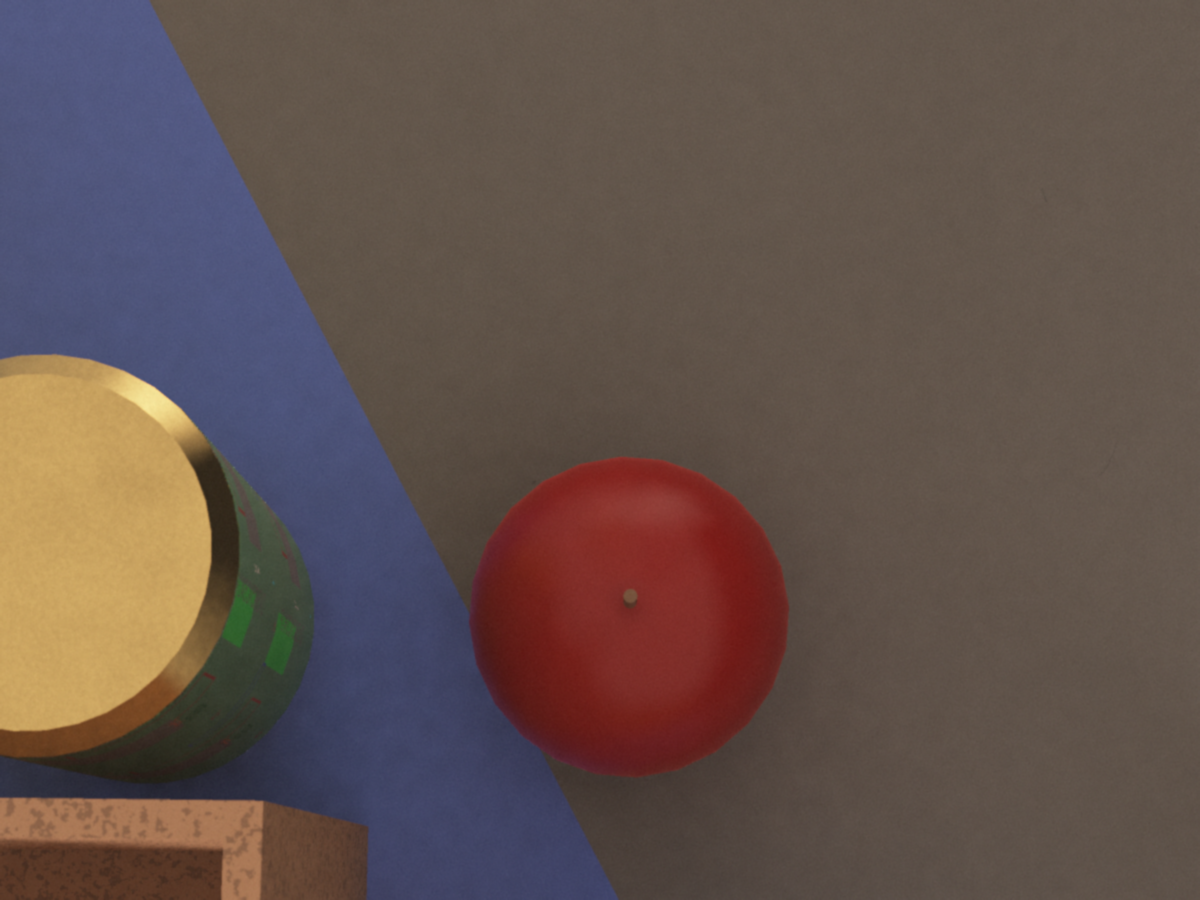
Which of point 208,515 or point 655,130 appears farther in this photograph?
point 655,130

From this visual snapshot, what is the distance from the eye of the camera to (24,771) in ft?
1.819

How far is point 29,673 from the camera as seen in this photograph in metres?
0.435

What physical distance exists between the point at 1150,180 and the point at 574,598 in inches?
6.41

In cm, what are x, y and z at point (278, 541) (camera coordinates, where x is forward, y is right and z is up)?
(50.6, -6.0, -1.7)

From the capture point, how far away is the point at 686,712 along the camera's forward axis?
50.7 cm

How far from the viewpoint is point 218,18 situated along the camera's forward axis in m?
0.580

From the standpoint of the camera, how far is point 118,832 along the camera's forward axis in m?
0.384

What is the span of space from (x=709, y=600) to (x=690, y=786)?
0.064 meters

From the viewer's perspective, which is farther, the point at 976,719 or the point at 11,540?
the point at 976,719

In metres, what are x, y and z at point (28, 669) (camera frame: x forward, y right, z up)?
(0.435, -0.091, -0.035)

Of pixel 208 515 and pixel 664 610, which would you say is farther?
pixel 664 610

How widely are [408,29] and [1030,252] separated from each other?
14.0 cm

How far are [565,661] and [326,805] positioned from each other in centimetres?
7.7

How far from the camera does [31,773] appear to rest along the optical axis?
0.554 metres

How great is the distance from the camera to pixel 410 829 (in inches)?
21.74

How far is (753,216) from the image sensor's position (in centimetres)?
57.2
